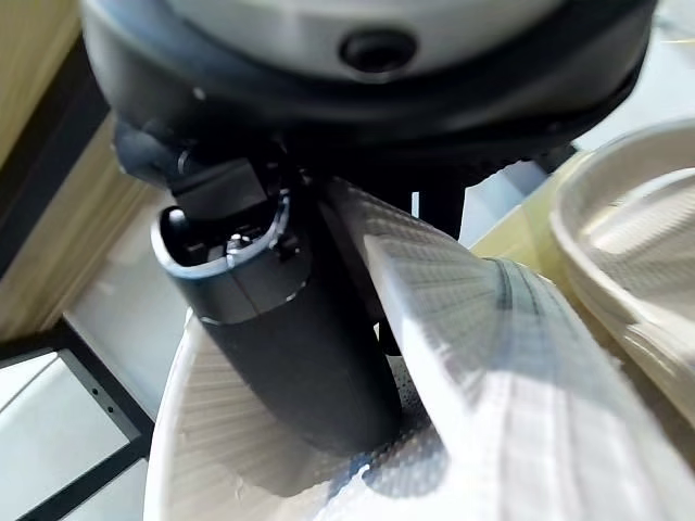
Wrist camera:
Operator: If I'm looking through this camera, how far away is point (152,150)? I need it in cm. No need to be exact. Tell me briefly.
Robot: 6 cm or so.
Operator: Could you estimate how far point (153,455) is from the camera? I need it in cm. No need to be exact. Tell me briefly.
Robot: Close to 9 cm.
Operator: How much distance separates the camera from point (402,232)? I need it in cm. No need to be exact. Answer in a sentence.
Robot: That's 7 cm.
